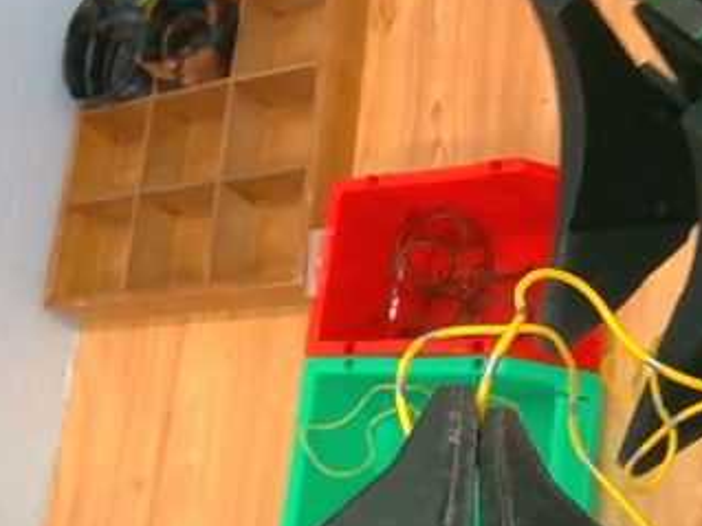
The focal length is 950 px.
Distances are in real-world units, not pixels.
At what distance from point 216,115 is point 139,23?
10.9cm

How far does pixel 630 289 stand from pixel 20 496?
2.085ft

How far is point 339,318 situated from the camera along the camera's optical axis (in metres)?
0.624

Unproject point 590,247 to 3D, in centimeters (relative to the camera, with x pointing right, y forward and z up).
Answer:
(7.3, 28.4, 0.5)

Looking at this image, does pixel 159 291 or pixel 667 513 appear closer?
pixel 667 513

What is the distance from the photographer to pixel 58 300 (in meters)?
0.815

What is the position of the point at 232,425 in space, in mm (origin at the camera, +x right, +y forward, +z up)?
(-87, 730, -123)

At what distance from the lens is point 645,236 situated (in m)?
0.289

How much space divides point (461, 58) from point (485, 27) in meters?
0.029

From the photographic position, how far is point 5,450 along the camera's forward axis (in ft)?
2.585

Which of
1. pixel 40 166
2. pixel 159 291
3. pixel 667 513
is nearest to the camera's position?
pixel 667 513

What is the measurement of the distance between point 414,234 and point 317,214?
75mm

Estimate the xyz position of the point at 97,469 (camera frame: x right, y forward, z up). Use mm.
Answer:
(-200, 792, -167)

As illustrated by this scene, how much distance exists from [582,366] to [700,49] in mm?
365

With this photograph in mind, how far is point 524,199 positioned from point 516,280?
0.057m

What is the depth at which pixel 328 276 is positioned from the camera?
623 millimetres

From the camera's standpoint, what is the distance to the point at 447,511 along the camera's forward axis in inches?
3.72

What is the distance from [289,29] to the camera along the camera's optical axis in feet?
2.587

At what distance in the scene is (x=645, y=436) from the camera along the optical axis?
0.257 metres

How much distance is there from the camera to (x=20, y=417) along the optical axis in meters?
0.803

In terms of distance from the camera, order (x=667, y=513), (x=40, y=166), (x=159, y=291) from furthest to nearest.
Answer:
(x=40, y=166) > (x=159, y=291) > (x=667, y=513)

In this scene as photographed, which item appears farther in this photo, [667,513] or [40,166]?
[40,166]
